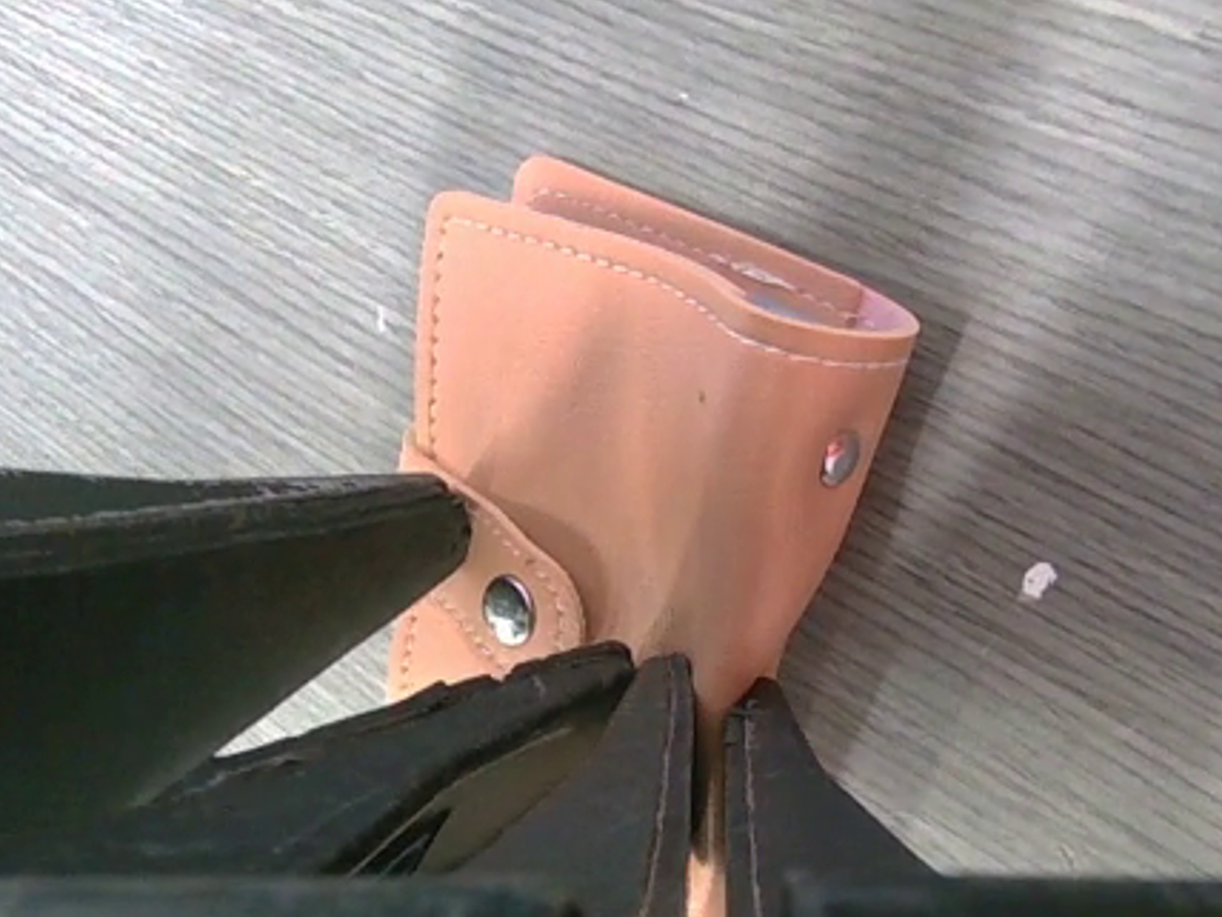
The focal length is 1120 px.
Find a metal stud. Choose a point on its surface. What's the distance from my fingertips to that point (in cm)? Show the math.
Where the fingertips would meet: pixel (714, 697), depth ~ 14.9 cm
Metal stud: pixel (506, 598), depth ~ 15.7 cm
Ahead = object depth - fingertip depth = 15.7 - 14.9 = 0.8 cm
Right of the fingertips ~ -2.9 cm
Down from the fingertips ~ -1.3 cm
Total distance = sqrt(ahead**2 + right**2 + down**2) = sqrt(0.8**2 + (-2.9)**2 + (-1.3)**2) = 3.3 cm
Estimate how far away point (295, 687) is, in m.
0.148
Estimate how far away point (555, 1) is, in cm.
15.2
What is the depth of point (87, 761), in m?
0.126
